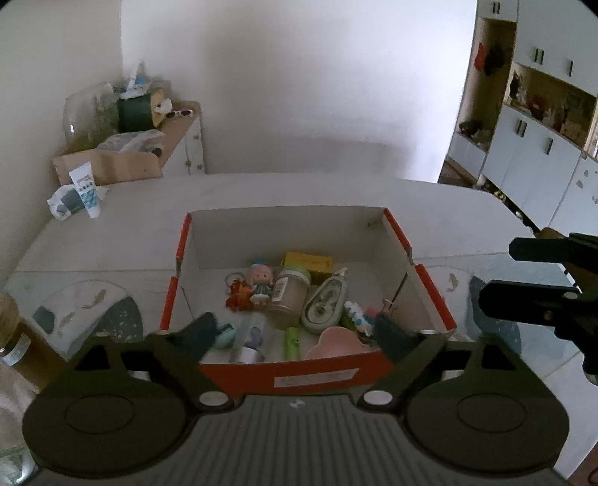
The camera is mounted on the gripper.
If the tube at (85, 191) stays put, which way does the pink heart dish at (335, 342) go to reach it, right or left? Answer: left
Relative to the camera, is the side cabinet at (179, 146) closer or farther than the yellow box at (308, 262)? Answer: farther
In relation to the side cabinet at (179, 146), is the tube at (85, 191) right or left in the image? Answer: left
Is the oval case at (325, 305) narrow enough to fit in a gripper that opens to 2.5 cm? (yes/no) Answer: No.
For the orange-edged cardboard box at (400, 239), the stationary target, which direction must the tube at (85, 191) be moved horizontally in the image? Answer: right
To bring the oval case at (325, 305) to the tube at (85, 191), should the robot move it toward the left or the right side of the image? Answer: left
